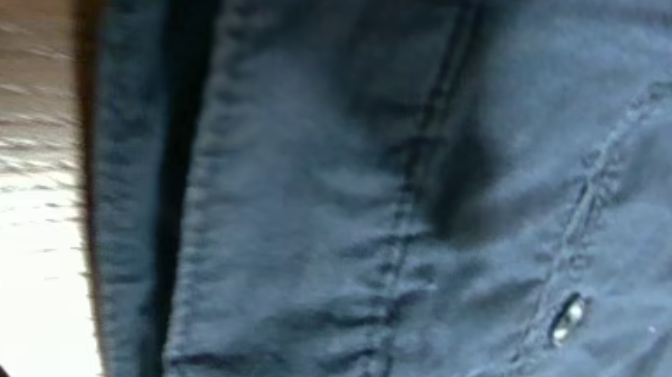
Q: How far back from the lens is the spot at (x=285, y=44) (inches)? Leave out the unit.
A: 3.5
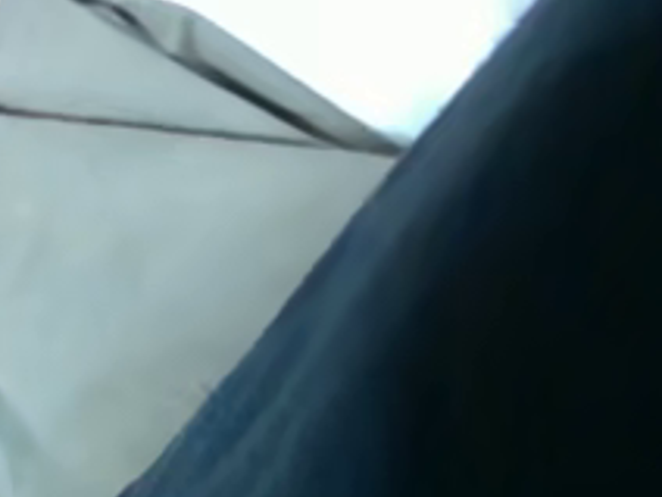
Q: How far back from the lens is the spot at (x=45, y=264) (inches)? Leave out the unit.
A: 13.6
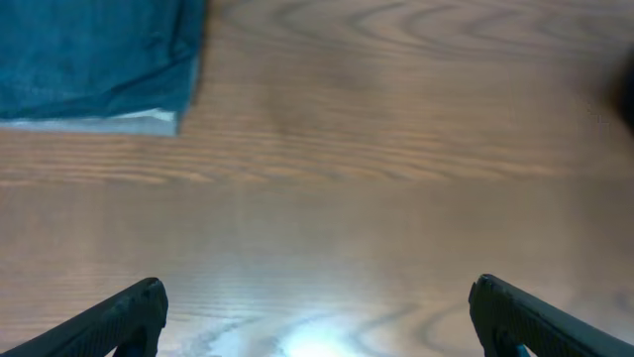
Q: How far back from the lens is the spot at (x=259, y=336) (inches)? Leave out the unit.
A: 16.7
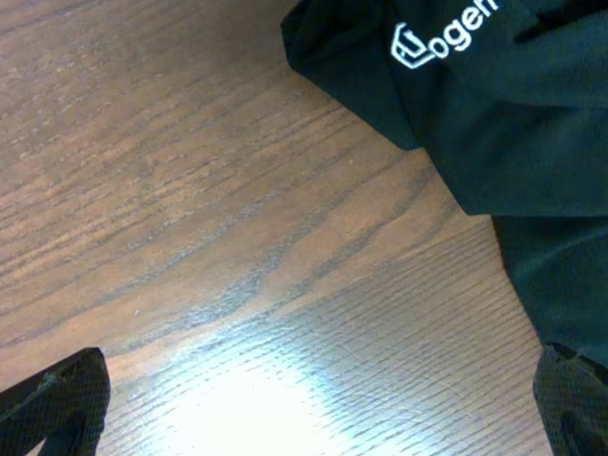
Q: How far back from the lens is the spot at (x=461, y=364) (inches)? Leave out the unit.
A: 9.7
